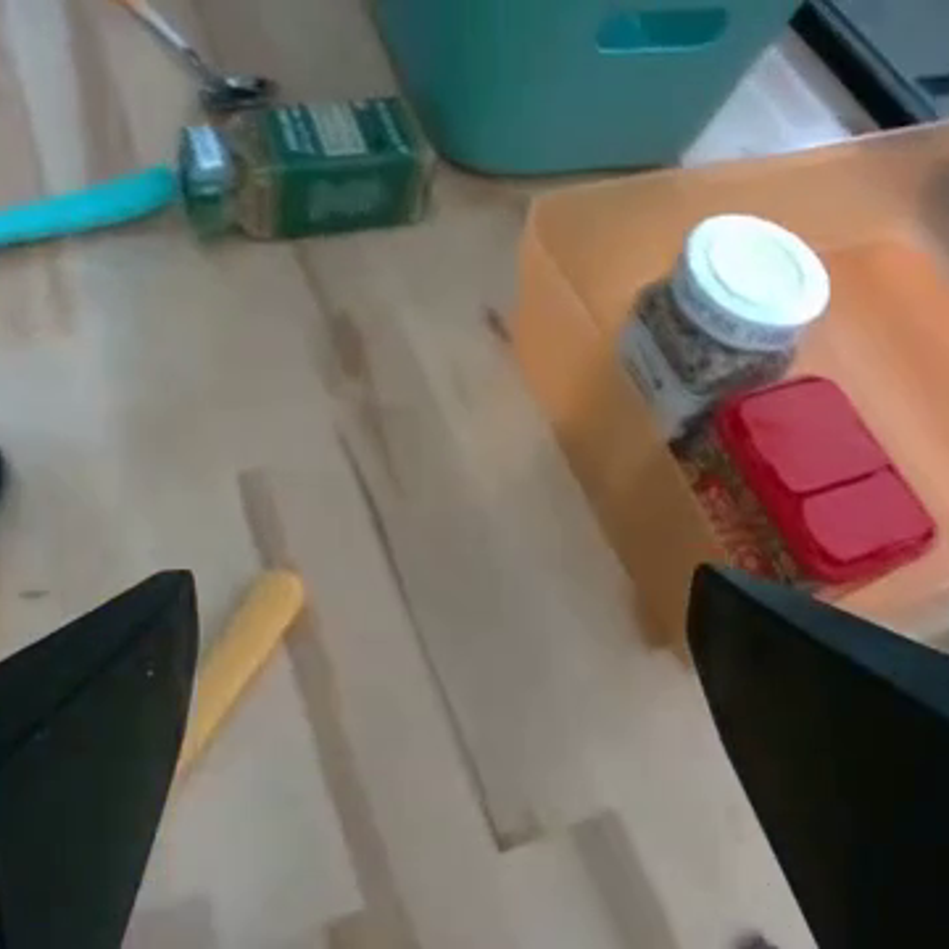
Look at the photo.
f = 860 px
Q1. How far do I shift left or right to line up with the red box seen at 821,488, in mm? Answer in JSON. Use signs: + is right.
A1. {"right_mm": 117}

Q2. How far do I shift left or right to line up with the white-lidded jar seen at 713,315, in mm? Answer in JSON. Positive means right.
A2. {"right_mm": 86}

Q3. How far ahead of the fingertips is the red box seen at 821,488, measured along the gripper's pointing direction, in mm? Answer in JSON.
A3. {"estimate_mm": 137}

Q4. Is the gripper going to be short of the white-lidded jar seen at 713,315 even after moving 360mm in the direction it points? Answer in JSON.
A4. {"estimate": false}

